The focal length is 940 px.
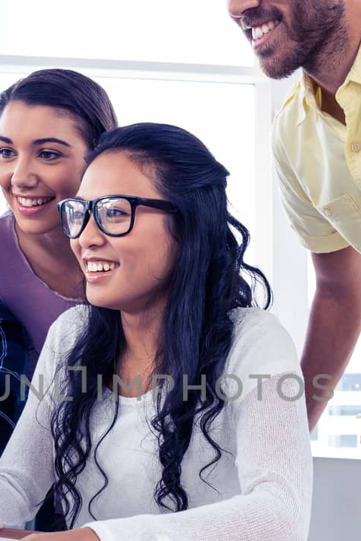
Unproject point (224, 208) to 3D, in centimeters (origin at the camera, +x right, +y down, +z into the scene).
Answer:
(8, -10, 163)

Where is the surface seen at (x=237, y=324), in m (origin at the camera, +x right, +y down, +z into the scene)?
(0.09, 0.09, 1.52)

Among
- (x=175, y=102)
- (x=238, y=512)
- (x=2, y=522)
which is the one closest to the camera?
(x=238, y=512)

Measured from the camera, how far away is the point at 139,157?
157 centimetres

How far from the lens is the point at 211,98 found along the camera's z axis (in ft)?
14.0

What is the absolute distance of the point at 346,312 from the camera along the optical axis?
1.80m

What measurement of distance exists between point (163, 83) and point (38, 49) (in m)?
0.55

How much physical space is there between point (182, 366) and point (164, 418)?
0.29 ft

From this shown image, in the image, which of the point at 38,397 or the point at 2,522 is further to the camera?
the point at 38,397

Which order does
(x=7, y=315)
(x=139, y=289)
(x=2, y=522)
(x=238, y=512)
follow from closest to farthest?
(x=238, y=512)
(x=2, y=522)
(x=139, y=289)
(x=7, y=315)

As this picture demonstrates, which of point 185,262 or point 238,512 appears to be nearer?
point 238,512

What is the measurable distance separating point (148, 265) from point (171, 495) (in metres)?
0.37

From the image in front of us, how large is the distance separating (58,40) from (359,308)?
8.51ft

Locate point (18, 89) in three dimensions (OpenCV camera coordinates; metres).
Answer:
(-0.32, -0.35, 1.88)

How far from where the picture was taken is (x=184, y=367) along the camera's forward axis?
4.71 ft

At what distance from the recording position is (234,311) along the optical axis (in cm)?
154

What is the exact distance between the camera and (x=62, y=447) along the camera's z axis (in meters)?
1.43

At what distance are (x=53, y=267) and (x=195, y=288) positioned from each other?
46 cm

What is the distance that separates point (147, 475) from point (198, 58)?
3016 mm

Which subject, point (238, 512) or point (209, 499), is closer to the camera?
point (238, 512)

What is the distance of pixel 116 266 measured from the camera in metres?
1.50

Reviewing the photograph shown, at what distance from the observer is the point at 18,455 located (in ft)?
4.77

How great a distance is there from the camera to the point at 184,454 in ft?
4.56
